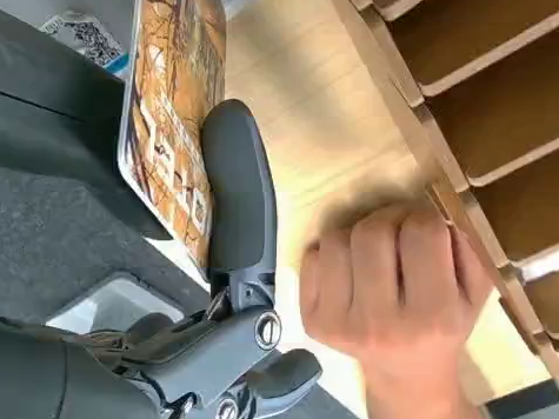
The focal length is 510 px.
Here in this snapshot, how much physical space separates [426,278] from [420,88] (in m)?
0.147

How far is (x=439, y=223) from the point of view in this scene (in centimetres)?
25.8

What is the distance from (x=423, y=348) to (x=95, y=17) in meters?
0.213

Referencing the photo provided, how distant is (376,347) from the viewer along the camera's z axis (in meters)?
0.265

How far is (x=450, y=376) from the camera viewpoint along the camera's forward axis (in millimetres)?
316

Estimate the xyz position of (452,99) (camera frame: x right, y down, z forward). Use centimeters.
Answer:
(4.8, -3.1, 15.2)

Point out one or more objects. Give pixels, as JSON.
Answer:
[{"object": "card", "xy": [173, 88]}]

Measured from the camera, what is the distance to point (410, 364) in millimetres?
280

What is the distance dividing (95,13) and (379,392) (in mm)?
279

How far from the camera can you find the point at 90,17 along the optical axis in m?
0.159

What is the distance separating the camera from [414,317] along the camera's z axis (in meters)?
0.256

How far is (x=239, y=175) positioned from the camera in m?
0.132

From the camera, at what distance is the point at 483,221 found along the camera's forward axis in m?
0.138

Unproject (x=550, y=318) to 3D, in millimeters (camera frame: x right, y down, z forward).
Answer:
(76, 31, 153)
